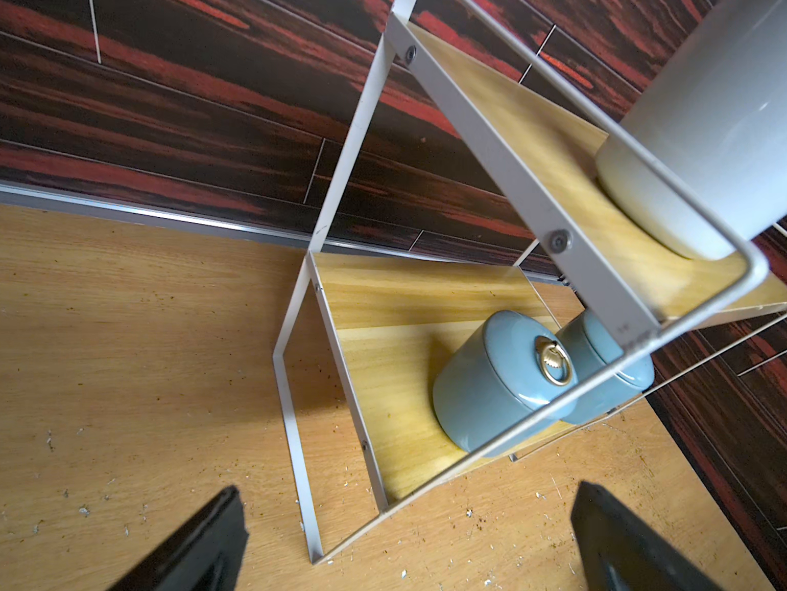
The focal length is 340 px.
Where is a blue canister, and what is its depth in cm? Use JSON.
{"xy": [510, 370], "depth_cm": 20.4}
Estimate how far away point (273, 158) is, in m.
0.444
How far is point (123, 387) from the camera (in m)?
0.319
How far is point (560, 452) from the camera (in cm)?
53.1
